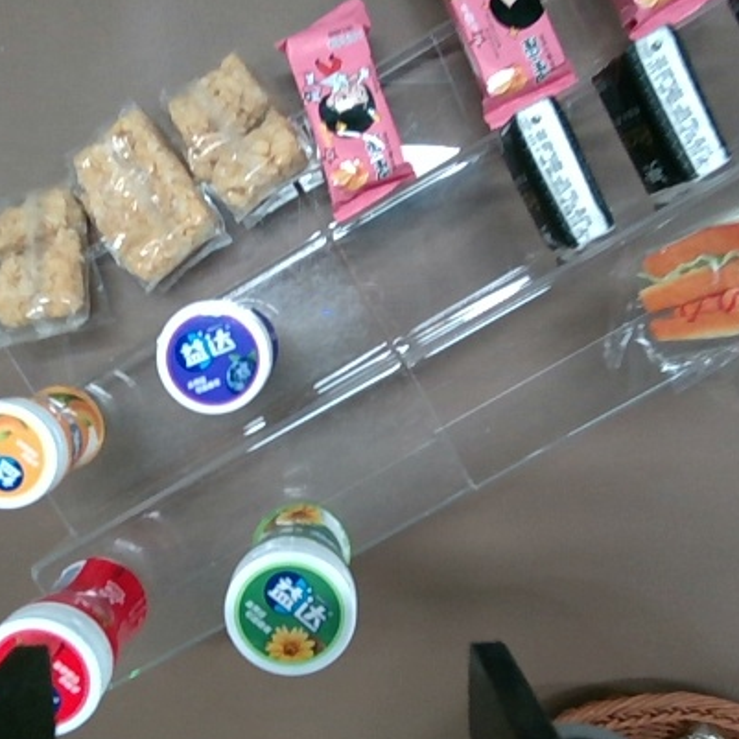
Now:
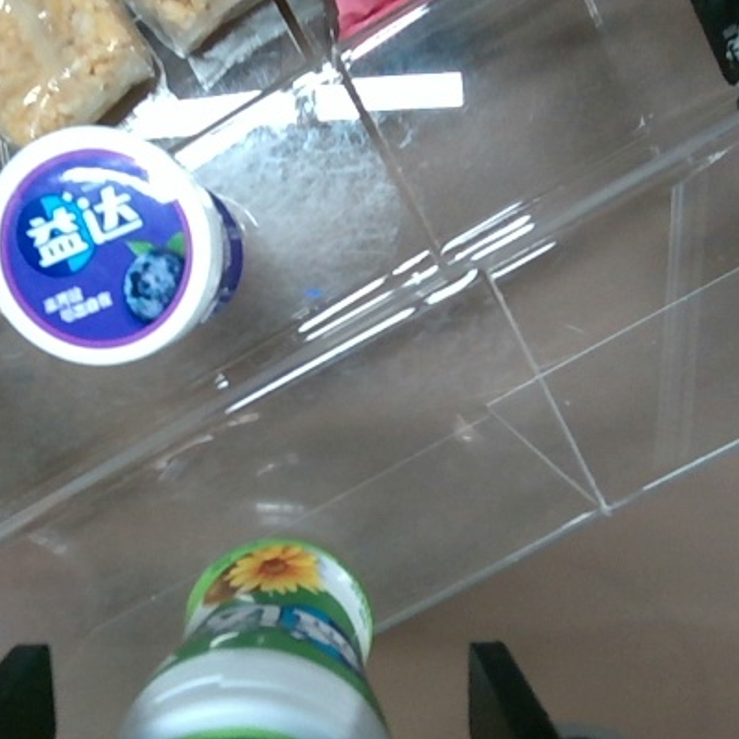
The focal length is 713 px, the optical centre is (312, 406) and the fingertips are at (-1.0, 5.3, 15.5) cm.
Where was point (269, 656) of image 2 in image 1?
[301, 538]
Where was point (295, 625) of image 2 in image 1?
[311, 534]
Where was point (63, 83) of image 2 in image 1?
[167, 241]
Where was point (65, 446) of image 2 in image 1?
[171, 458]
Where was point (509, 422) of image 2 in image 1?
[423, 439]
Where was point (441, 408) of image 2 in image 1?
[385, 436]
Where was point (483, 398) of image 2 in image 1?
[407, 428]
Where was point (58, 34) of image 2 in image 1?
[163, 210]
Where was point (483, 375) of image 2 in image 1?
[406, 417]
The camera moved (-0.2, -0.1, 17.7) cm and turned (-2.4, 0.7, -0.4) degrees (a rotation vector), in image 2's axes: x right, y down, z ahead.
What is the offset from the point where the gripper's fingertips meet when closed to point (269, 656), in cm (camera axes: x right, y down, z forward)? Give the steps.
In image 1: (301, 538)
Lens distortion: small
Without the rotation = (301, 538) rotated by (2.4, -0.7, 0.4) degrees = (292, 507)
Disparity in y = 507 - 656 = -149 px
Pixels from centre = 507 - 406 = 101 px
Depth = (focal length * move down - pixels from centre * move ahead) / disparity = (713 * (-0.1) - 101 * 17.7) / (-149) = (-71.3 - 1787.7) / (-149) = -1859 / (-149) = 12.5 cm
Right of the camera = (x - centre x) * depth / focal length = (269 - 312) * 12.5 / 713 = -0.8 cm
Down from the camera = (y - centre y) * depth / focal length = (656 - 406) * 12.5 / 713 = 4.4 cm
Offset = (right, down, depth) - fingertips = (-0.8, 4.4, 12.5) - (-1.0, 5.3, 15.5) = (0.2, -0.9, -3.0) cm
Between the fingers? maybe
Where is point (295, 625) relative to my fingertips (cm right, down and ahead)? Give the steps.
In image 1: (311, 534)
Lens distortion: small
Without the rotation = (311, 534) rotated by (2.4, -0.7, 0.4) degrees = (302, 503)
Disparity in y = 503 - 625 = -122 px
Pixels from centre = 503 - 406 = 97 px
Depth = (focal length * move down - pixels from centre * move ahead) / disparity = (713 * (-0.1) - 97 * 17.7) / (-122) = (-71.3 - 1716.9) / (-122) = -1788.2 / (-122) = 14.7 cm
Right of the camera = (x - centre x) * depth / focal length = (295 - 312) * 14.7 / 713 = -0.4 cm
Down from the camera = (y - centre y) * depth / focal length = (625 - 406) * 14.7 / 713 = 4.5 cm
Offset = (right, down, depth) - fingertips = (-0.4, 4.5, 14.7) - (-1.0, 5.3, 15.5) = (0.6, -0.8, -0.8) cm
Between the fingers? yes
